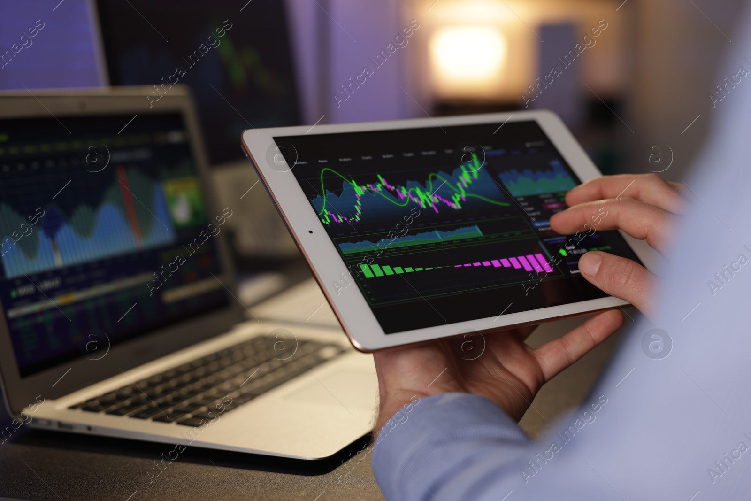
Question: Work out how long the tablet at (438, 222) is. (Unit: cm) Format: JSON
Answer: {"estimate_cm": 26.2}

